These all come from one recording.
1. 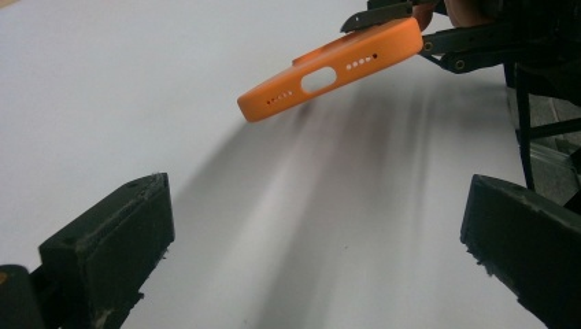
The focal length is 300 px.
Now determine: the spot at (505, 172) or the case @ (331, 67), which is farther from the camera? The spot at (505, 172).
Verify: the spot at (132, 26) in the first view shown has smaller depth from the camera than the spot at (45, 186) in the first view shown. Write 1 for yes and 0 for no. 0
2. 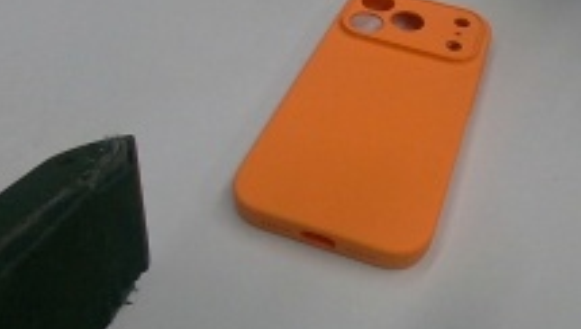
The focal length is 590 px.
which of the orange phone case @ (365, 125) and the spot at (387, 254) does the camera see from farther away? The orange phone case @ (365, 125).
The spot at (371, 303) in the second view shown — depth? 7.7 inches.
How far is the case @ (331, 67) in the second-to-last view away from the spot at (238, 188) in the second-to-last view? 4.8 inches.
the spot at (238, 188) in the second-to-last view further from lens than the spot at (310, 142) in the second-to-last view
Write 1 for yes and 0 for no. 0
